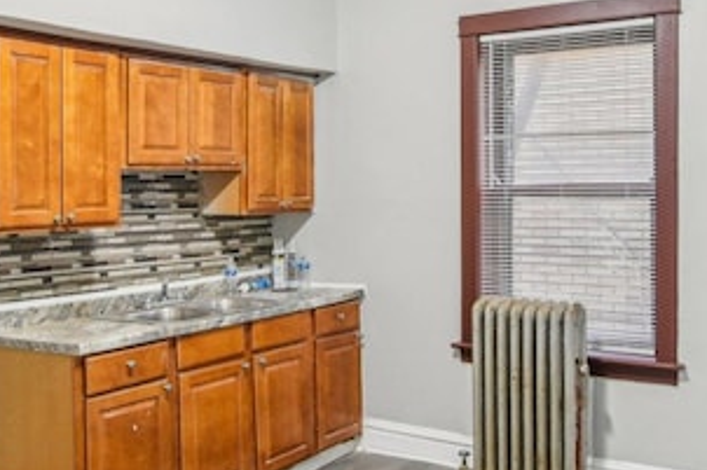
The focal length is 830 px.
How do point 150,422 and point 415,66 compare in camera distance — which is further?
point 415,66

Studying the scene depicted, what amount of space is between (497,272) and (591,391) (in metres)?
0.72

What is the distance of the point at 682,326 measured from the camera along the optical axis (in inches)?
141

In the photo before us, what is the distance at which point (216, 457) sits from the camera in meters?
3.60

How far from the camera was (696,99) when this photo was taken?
11.4ft

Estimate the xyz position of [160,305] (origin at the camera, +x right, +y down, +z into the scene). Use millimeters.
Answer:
(-914, 330, 4005)

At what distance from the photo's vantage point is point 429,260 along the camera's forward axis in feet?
14.1

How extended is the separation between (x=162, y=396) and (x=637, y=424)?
2.07 meters

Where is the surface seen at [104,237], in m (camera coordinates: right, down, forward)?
(-1.13, 0.01, 3.83)

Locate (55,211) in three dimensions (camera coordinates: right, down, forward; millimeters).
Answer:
(-1149, -94, 3250)

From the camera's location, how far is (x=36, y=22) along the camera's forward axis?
9.99ft

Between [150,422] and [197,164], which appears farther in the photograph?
[197,164]

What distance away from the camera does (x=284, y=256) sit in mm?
4715

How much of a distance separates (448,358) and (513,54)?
1578mm

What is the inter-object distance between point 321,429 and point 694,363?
5.97 feet

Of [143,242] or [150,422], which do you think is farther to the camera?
[143,242]

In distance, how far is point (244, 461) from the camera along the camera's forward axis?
148 inches

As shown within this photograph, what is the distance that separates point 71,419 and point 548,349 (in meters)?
1.93

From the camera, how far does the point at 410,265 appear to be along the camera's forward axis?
14.3 ft

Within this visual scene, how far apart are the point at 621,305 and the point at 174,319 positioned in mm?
2023

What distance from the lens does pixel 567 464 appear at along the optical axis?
3546mm
